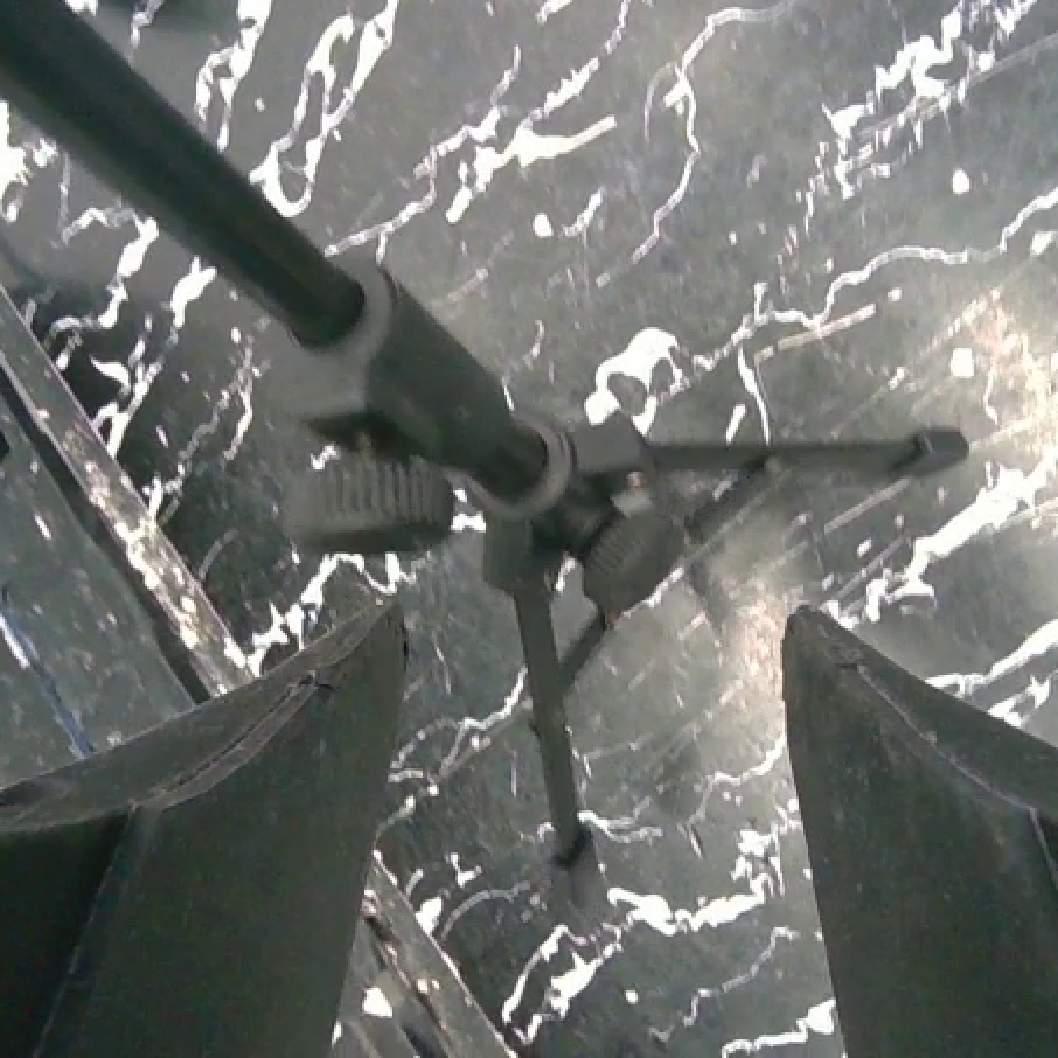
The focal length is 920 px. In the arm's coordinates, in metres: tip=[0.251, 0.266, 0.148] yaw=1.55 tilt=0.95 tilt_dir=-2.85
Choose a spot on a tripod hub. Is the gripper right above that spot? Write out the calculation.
Tripod hub: pixel (526, 484)
Where the gripper would land: (769, 582)
Offset right in the image ≈ -0.017 m
Offset up in the image ≈ 0.024 m
Image right, in the arm's axes = (cos(yaw), sin(yaw)) = (cos(1.55), sin(1.55)) = (0.021, 1.000)
Image up, in the arm's axes = (-sin(yaw), cos(yaw)) = (-1.000, 0.021)
Move = offset right * image right + offset up * image up = -0.017 * (0.021, 1.000) + 0.024 * (-1.000, 0.021) = (-0.024, -0.016) m
Target = tip + move = (0.251, 0.266) + (-0.024, -0.016) = (0.227, 0.250) m
Length of the move = sqrt((-0.024)^2 + (-0.016)^2) = 0.029 m
Lined up (within 0.02 m)? 0.029 >= 0.02, so no
